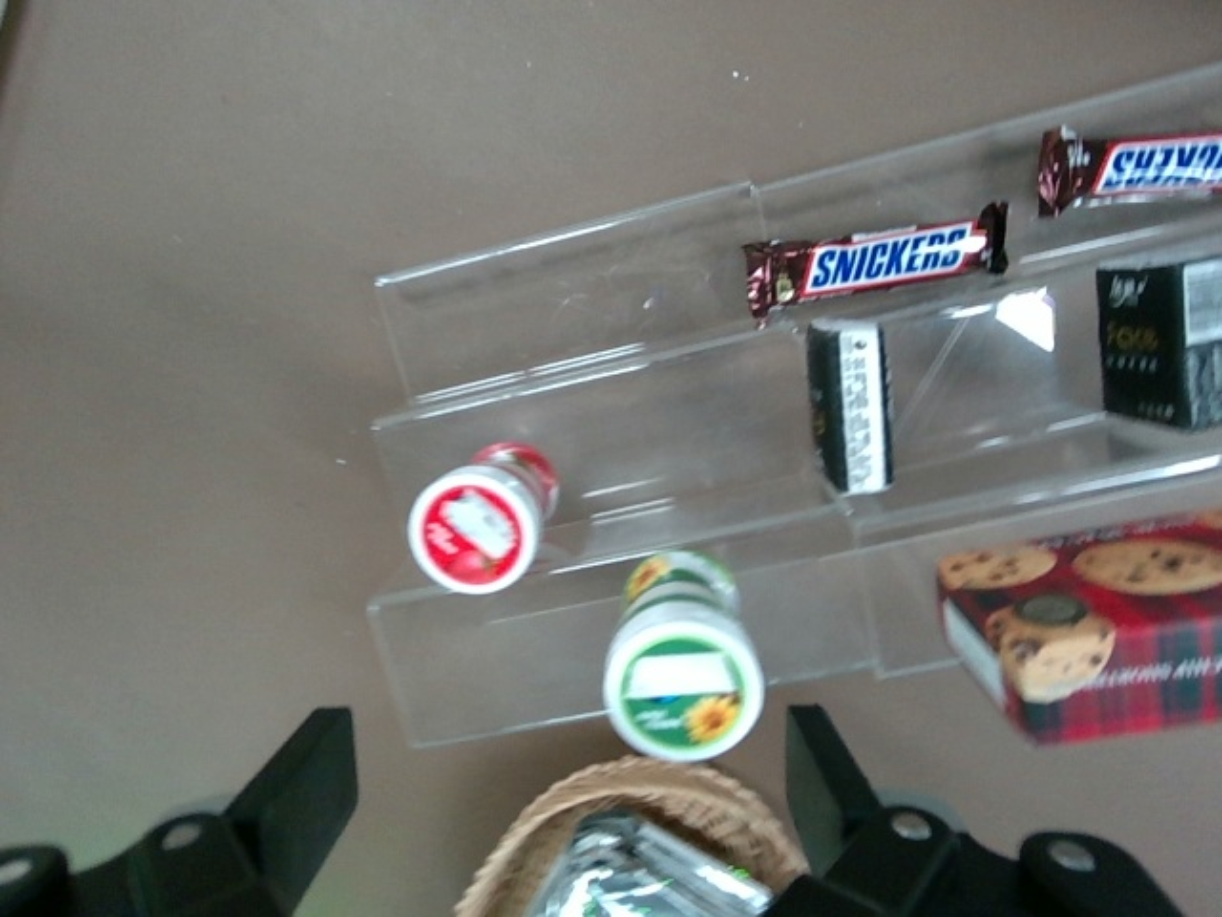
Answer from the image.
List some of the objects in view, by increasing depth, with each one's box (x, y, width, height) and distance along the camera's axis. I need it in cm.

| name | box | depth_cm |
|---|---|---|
| red cookie box | [938, 508, 284, 235] | 24.6 |
| green white round container | [603, 550, 163, 212] | 25.6 |
| small black box | [1096, 258, 126, 172] | 31.5 |
| red white round container | [407, 443, 151, 151] | 31.7 |
| Snickers chocolate bar | [808, 319, 86, 176] | 32.1 |
| Snickers chocolate bar | [1039, 126, 183, 92] | 38.4 |
| Snickers chocolate bar | [743, 203, 265, 118] | 41.2 |
| silver foil packet | [525, 810, 248, 107] | 44.7 |
| clear plastic tiered tray | [369, 67, 853, 678] | 46.6 |
| woven basket | [454, 757, 354, 160] | 49.5 |

